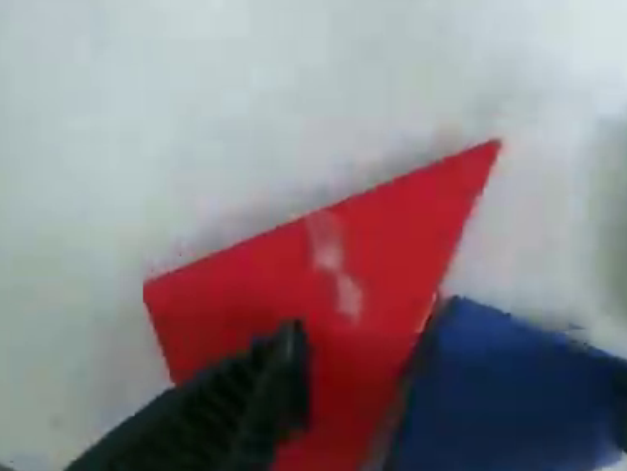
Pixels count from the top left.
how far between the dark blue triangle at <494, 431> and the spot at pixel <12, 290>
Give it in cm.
9.4 cm.

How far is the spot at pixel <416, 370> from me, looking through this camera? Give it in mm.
137 mm.

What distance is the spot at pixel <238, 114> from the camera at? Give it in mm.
143 mm.

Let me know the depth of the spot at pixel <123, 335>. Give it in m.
0.146 m.

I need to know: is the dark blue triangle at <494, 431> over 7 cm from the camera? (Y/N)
Y.

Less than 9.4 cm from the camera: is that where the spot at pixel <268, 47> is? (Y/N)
N.

